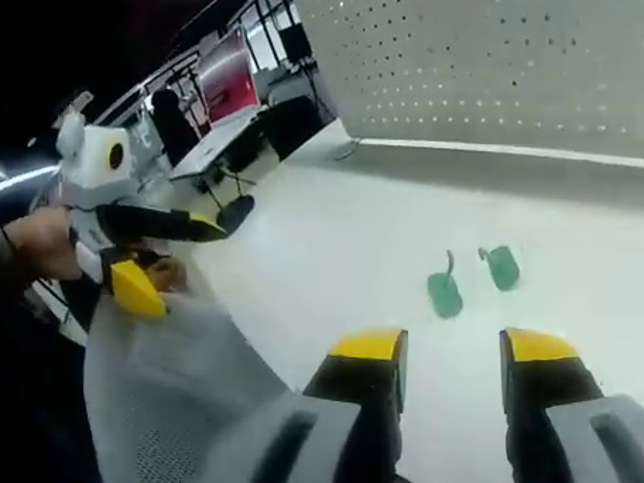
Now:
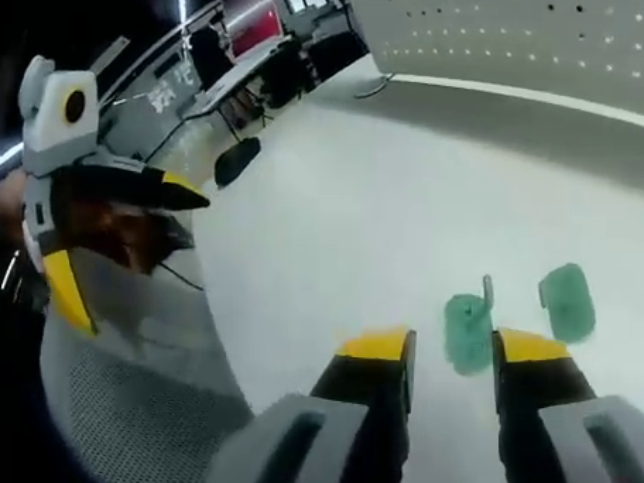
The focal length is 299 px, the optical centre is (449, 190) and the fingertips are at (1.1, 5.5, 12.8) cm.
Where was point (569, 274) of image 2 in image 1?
[502, 249]
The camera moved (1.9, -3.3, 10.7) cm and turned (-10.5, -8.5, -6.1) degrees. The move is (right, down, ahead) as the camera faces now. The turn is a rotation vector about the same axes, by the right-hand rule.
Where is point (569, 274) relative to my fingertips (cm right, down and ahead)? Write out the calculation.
Same point in image 1: (502, 249)
Lens distortion: too large to triangulate
Depth by eye ~ 15.0 cm
Right of the camera ~ 6.6 cm
Down from the camera ~ 4.6 cm
From the fingertips = (right, down, depth) - fingertips = (6.6, 4.6, 15.0) - (1.1, 5.5, 12.8) = (5.5, -0.9, 2.2) cm
Would closing now pinch that exact spot? no
